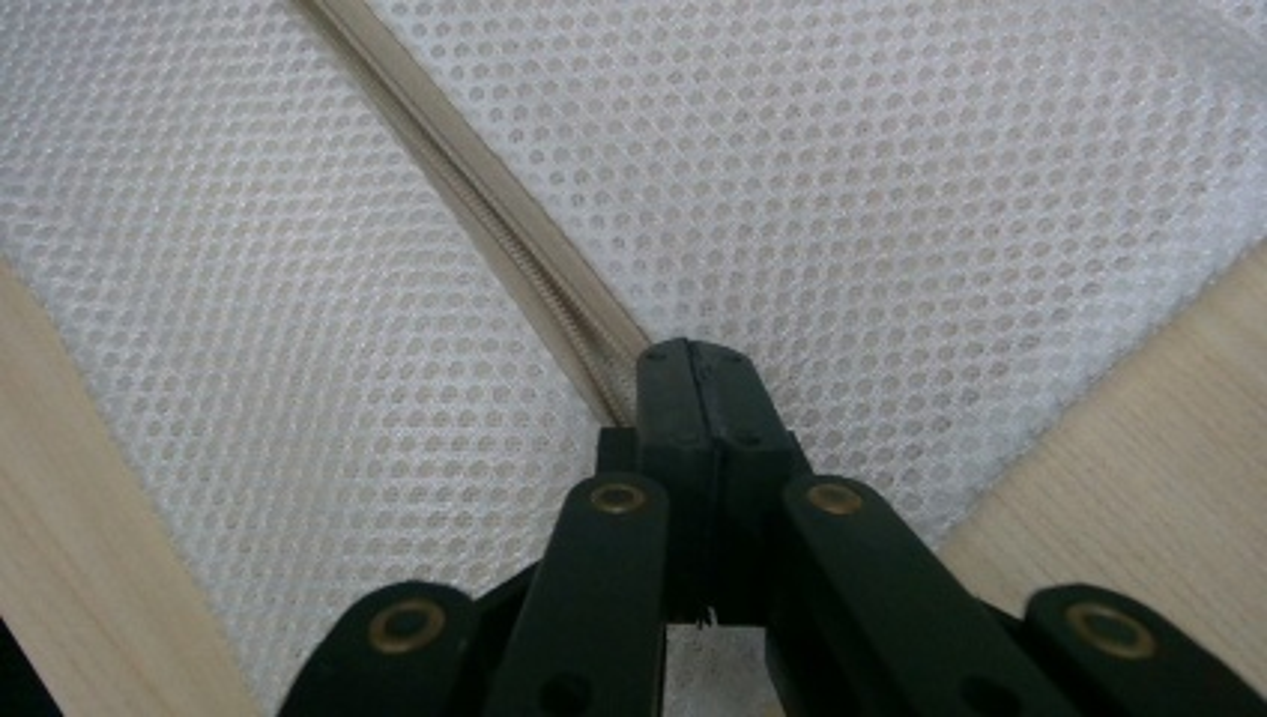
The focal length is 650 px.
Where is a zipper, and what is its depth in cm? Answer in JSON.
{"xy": [494, 225], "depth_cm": 12.0}
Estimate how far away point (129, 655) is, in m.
0.116
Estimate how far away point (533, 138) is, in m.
0.121
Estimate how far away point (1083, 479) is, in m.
0.107
